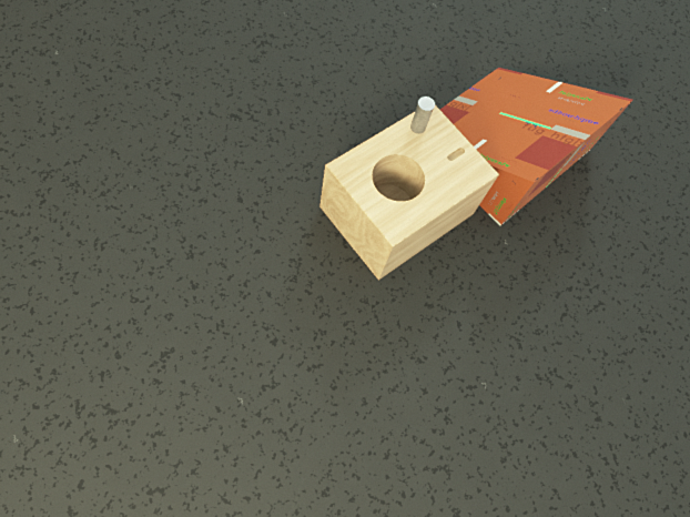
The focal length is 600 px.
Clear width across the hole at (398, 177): 1.3 inches
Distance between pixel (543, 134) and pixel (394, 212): 4.9 inches
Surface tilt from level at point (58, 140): 0°
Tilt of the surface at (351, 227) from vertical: 0°
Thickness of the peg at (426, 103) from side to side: 0.4 inches
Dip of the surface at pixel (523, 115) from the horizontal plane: 33°
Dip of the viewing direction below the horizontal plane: 67°
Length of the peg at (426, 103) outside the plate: 1.0 inches
